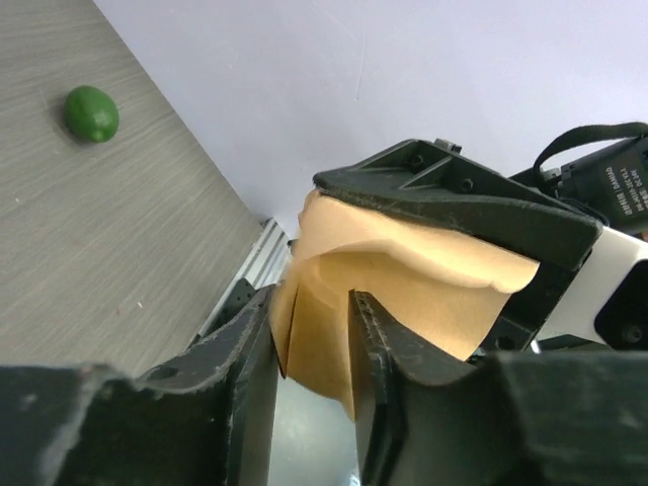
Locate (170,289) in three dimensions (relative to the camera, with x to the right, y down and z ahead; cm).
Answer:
(-23.7, 6.8, 60.9)

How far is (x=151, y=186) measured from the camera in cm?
64.8

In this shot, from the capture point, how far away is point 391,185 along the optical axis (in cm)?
17.5

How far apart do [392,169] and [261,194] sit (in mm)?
705

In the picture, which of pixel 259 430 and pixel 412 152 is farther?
pixel 412 152

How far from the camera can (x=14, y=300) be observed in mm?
427

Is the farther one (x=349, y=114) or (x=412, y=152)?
(x=349, y=114)

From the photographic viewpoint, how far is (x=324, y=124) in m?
0.767

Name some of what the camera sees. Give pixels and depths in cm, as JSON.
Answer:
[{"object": "filter", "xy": [405, 294], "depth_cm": 14.8}, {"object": "small green fruit", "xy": [92, 112], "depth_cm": 53.7}]

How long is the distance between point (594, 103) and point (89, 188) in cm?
80.5

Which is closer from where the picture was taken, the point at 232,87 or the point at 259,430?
the point at 259,430

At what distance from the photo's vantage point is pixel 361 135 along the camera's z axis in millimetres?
767

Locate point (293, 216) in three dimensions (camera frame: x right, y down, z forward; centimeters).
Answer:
(-7.2, -6.6, 91.0)

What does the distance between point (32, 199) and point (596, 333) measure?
577 mm

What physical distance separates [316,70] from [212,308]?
459 mm

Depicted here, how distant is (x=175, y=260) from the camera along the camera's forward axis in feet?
2.089

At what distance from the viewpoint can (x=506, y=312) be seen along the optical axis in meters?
0.189

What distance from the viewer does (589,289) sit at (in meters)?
0.186
